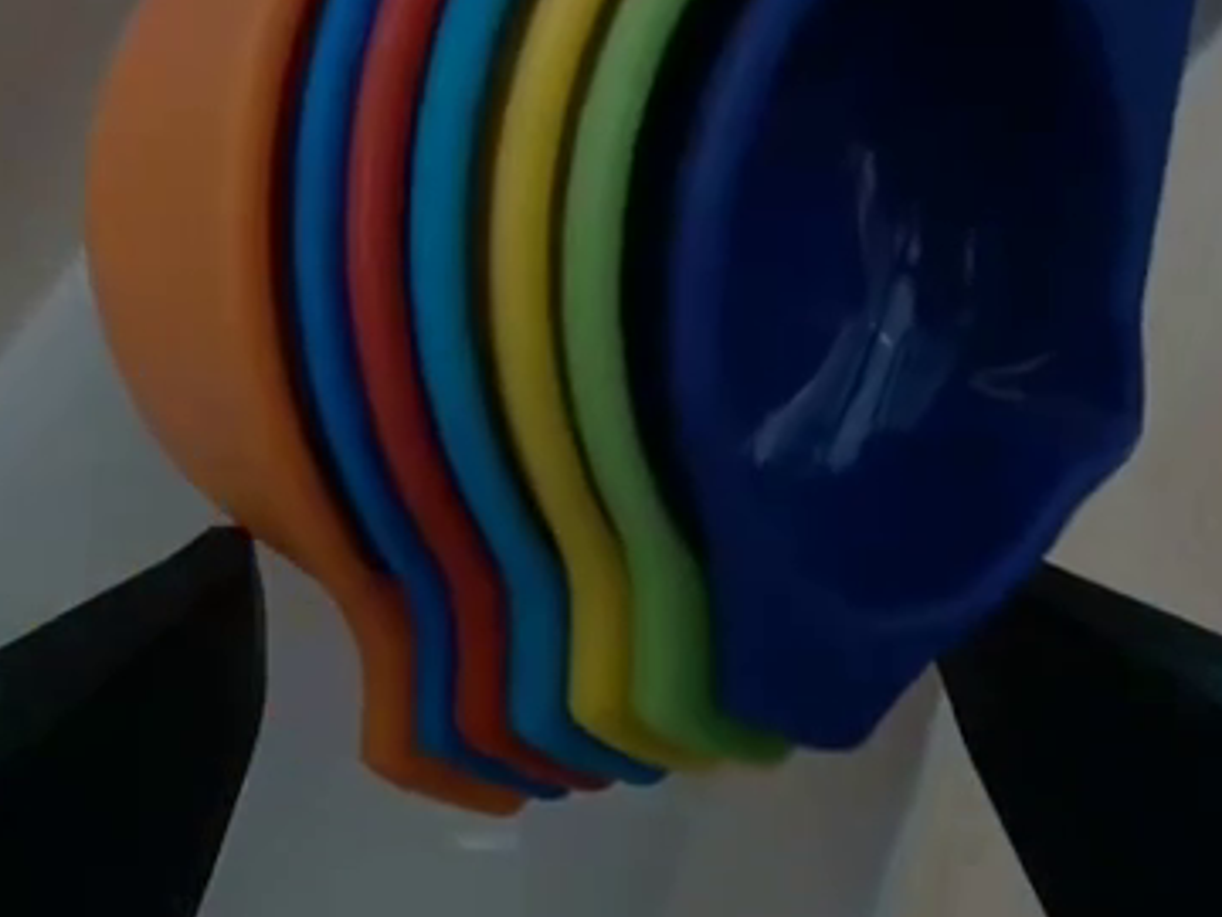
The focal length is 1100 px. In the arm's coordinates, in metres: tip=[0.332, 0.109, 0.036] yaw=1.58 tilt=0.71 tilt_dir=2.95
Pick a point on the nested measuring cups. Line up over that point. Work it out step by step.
Nested measuring cups: at (619, 290)
Spot straight below the gripper: (628, 592)
Gap right in the picture ≈ -0.013 m
Gap up in the picture ≈ 0.009 m
Picture right, in the arm's axes = (cos(yaw), sin(yaw)) = (cos(1.58), sin(1.58)) = (-0.009, 1.000)
Picture up, in the arm's axes = (-sin(yaw), cos(yaw)) = (-1.000, -0.009)
Move = gap right × picture right + gap up × picture up = -0.013 × (-0.009, 1.000) + 0.009 × (-1.000, -0.009) = (-0.009, -0.013) m
Goal = tip + move = (0.332, 0.109) + (-0.009, -0.013) = (0.323, 0.096) m
Length of the move = √((-0.009)² + (-0.013)²) = 0.016 m
Lined up before the move (within 0.02 m)? 0.016 < 0.02, so yes
